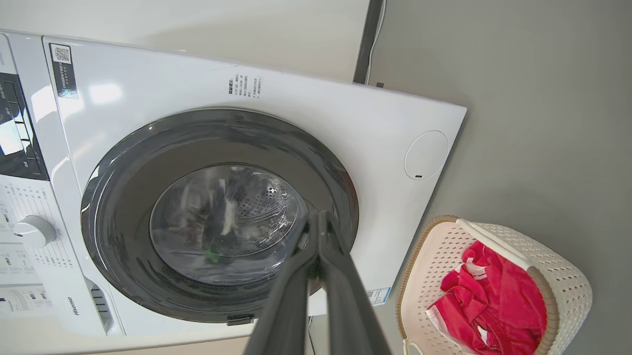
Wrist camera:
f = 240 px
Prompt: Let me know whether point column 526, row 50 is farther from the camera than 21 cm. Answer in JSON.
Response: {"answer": true}

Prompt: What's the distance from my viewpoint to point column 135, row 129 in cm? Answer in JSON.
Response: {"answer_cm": 35.0}

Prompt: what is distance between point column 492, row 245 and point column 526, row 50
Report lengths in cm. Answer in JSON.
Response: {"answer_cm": 34.2}

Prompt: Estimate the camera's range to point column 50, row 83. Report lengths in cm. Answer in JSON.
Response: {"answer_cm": 29.8}

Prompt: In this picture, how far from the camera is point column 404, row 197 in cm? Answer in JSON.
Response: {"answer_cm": 54.1}

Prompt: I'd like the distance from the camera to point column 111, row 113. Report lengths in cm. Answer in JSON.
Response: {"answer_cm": 33.2}

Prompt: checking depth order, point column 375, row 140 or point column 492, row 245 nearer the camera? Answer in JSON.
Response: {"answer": "point column 492, row 245"}

